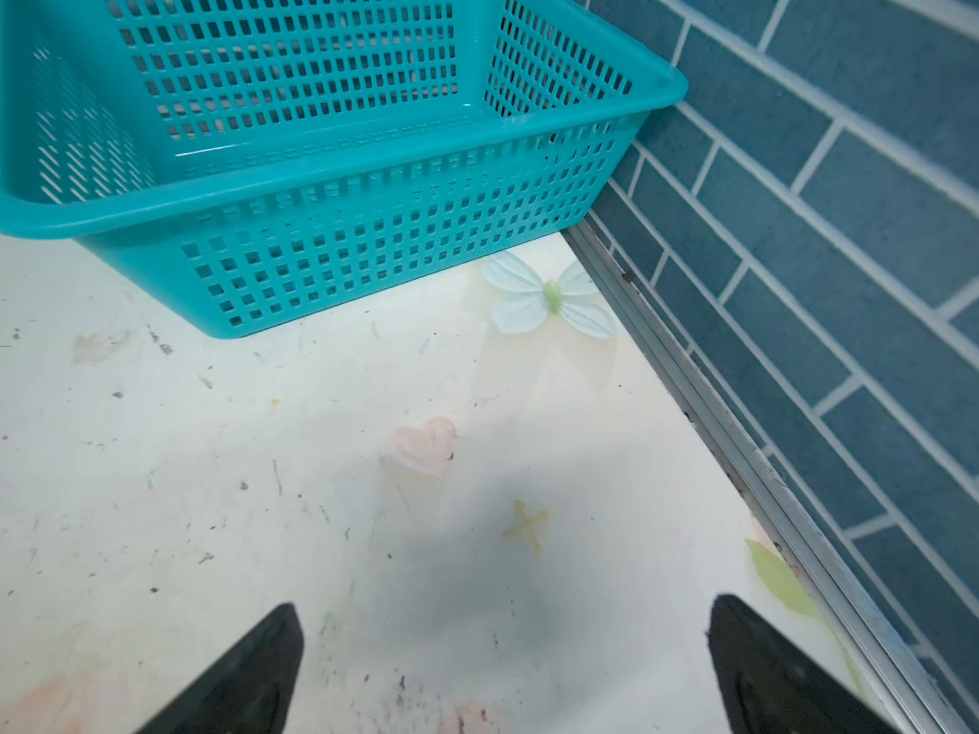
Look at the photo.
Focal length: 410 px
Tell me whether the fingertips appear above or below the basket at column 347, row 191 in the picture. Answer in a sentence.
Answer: In the picture, the fingertips are below the basket at column 347, row 191.
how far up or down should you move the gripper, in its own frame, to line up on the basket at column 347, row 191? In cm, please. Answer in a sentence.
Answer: You'd move 7.4 cm up.
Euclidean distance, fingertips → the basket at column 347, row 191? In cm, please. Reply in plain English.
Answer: Distance from the fingertips to the basket at column 347, row 191: 17.8 cm.
